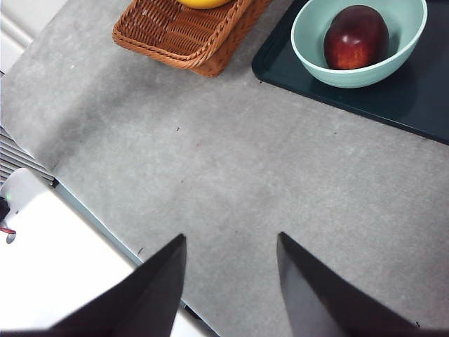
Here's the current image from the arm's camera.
Measure how far the bowl at x=309, y=42 is from the gripper's fingertips. [cm] Reply in plain English.
Around 28.8 centimeters to the bowl at x=309, y=42.
